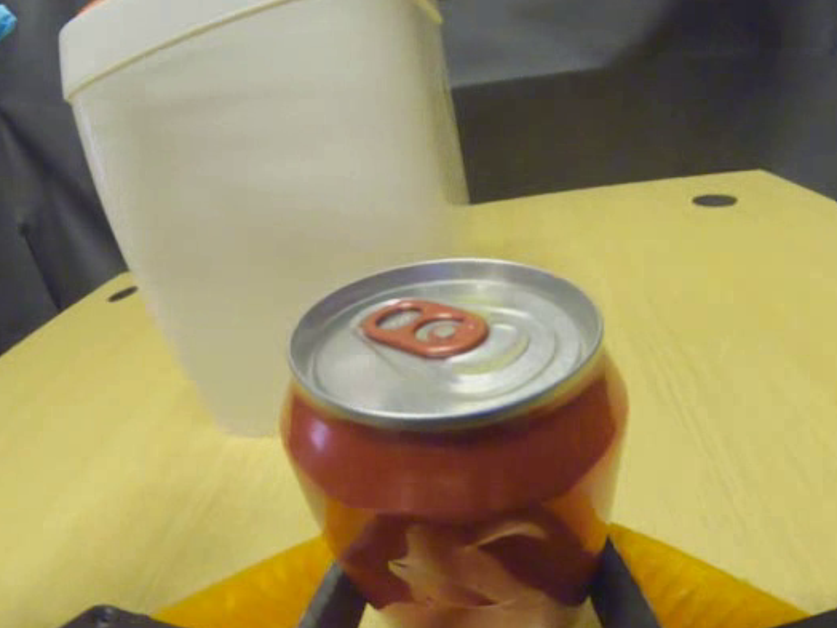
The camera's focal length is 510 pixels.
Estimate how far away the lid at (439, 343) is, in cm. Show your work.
Physical size ≈ 5.4 cm
Endpoints: (292, 365), (600, 321)
Apparent size = √((600 − 292)² + (365 − 321)²) = 311 px
Depth = focal length × physical size / apparent size = 510 × 5.4 / 311 = 8.9 cm
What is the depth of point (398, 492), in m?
0.074
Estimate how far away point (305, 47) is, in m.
0.184
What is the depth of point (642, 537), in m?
0.126
